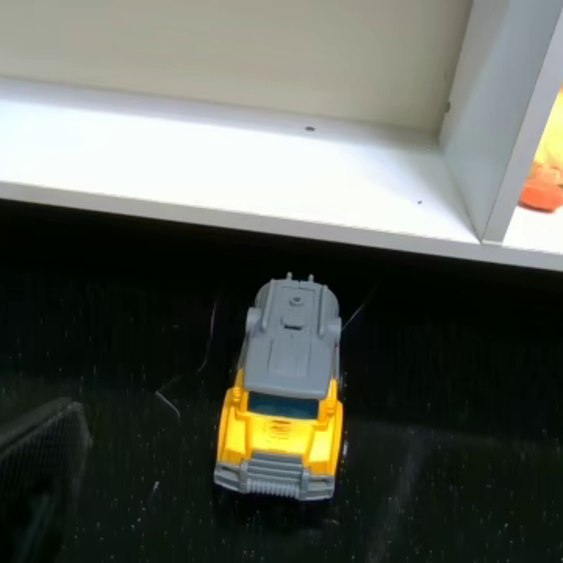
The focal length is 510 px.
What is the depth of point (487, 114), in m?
0.321
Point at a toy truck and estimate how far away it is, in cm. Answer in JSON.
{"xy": [283, 408], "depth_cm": 23.4}
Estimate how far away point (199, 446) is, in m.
0.272
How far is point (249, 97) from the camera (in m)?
0.451
